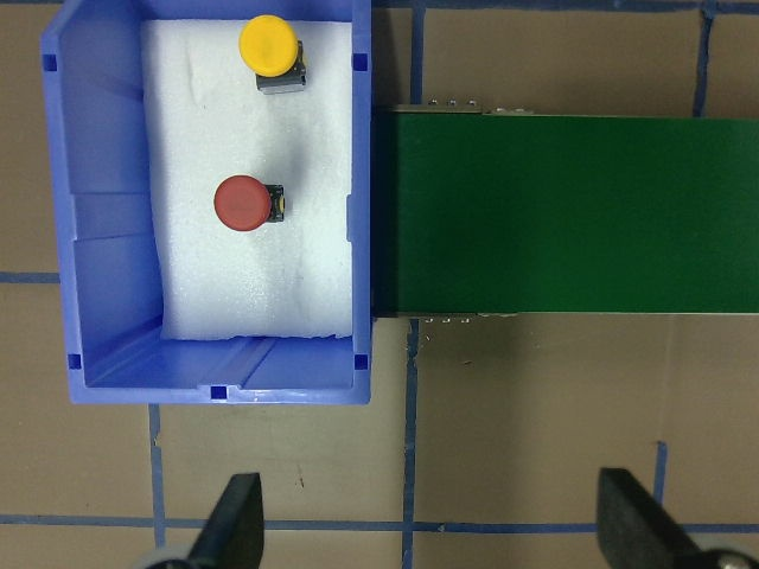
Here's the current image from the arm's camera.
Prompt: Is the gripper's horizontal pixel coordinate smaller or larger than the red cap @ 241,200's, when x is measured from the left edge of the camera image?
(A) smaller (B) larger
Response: B

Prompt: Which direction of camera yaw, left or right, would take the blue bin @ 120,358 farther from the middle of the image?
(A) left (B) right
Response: B

